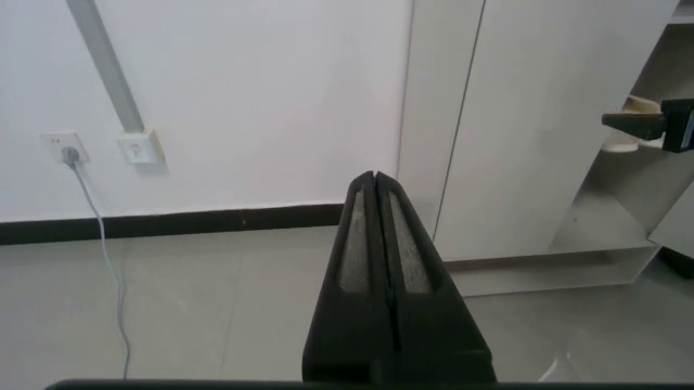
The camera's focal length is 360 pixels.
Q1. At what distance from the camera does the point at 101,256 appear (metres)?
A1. It's roughly 0.73 m from the lens.

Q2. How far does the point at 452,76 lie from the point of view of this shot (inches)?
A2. The depth is 17 in.

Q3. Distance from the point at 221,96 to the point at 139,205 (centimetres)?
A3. Roughly 30 cm.

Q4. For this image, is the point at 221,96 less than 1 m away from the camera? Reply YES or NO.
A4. YES

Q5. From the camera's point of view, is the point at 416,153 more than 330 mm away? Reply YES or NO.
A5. YES

